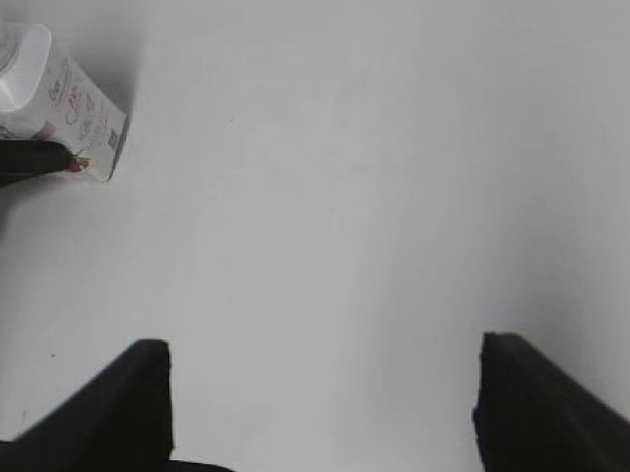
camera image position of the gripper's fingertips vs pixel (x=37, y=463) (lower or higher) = Higher
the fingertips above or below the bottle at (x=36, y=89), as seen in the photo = Below
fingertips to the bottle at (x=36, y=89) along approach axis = 27 centimeters
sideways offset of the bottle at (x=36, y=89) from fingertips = Left by 16 centimeters
